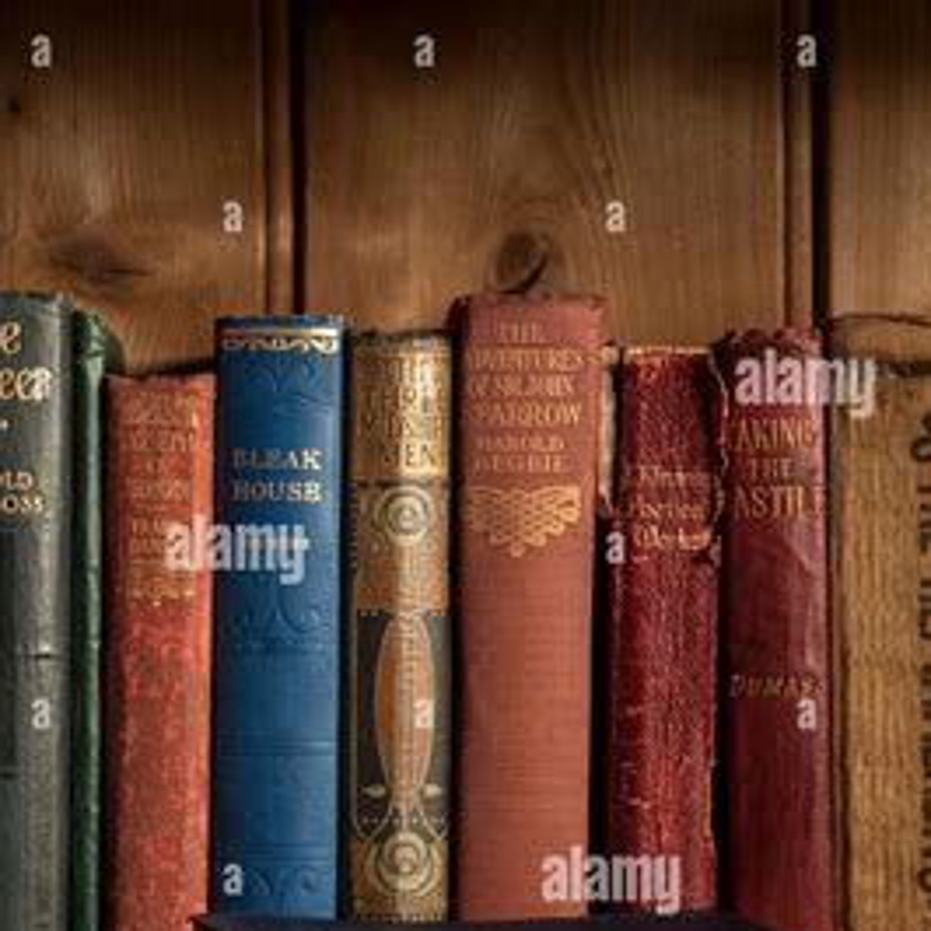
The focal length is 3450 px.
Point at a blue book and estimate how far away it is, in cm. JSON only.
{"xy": [274, 617], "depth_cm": 97.8}
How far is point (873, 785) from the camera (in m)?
0.98
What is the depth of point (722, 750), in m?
0.99
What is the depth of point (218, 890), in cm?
97.8
